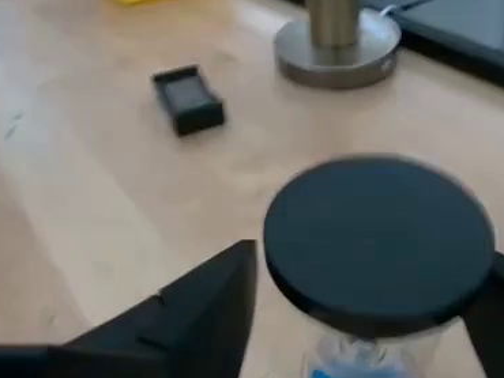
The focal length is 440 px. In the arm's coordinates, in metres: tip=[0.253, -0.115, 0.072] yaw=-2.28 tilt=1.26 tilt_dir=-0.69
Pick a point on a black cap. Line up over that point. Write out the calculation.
Black cap: pixel (376, 241)
Spot straight below the gripper: (353, 256)
Error right in the picture: about 0.003 m
Error up in the picture: about -0.016 m (measured parallel to the ground, though from here the point appears above the landing spot)
Picture right, in the arm's axes = (cos(yaw), sin(yaw)) = (cos(-2.28), sin(-2.28)) = (-0.651, -0.759)
Picture up, in the arm's axes = (-sin(yaw), cos(yaw)) = (0.759, -0.651)
Move = error right * picture right + error up * picture up = 0.003 * (-0.651, -0.759) + (-0.016) * (0.759, -0.651) = (-0.014, 0.008) m
Target = tip + move = (0.253, -0.115) + (-0.014, 0.008) = (0.239, -0.107) m
Distance to move = sqrt((-0.014)^2 + 0.008^2) = 0.016 m
Lined up to begin with (within 0.02 m)? 0.016 < 0.02, so yes
